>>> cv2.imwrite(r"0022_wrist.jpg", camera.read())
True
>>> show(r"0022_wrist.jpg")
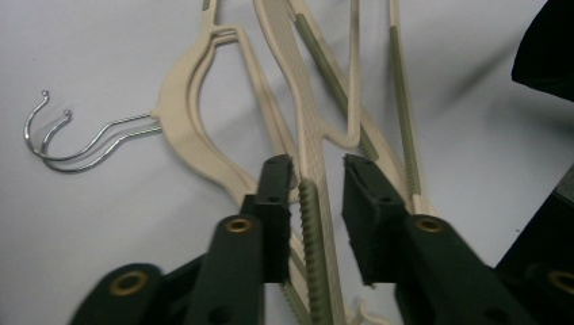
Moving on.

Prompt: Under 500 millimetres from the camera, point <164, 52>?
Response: yes

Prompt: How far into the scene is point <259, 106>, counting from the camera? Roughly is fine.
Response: 205 millimetres from the camera.

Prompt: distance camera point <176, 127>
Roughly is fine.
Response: That's 191 millimetres.

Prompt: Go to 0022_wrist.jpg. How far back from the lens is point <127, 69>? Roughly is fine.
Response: I'd say 224 millimetres.

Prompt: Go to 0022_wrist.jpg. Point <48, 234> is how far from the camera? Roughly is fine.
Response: The camera is 160 millimetres from point <48, 234>.

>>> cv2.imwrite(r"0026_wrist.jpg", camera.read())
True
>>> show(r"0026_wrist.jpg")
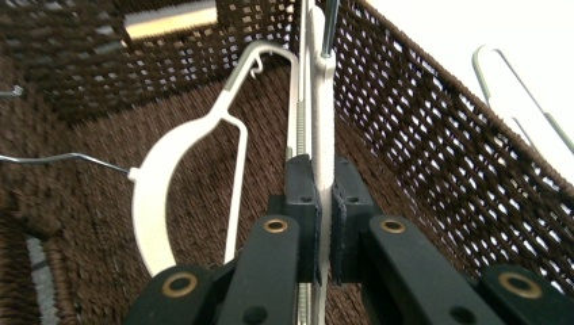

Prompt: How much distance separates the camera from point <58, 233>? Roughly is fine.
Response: Maybe 169 millimetres.

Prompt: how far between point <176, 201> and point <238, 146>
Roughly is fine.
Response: It comes to 77 millimetres.

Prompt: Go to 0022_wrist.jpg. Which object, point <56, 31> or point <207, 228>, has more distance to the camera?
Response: Point <56, 31> is further.

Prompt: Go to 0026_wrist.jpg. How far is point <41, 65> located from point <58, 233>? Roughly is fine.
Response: Roughly 141 millimetres in a straight line.

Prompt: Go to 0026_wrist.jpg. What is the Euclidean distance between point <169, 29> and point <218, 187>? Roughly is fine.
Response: Estimated: 149 millimetres.

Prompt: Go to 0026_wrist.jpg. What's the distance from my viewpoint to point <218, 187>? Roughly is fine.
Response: 267 millimetres, roughly.

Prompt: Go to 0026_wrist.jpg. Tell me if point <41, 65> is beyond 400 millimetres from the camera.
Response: no

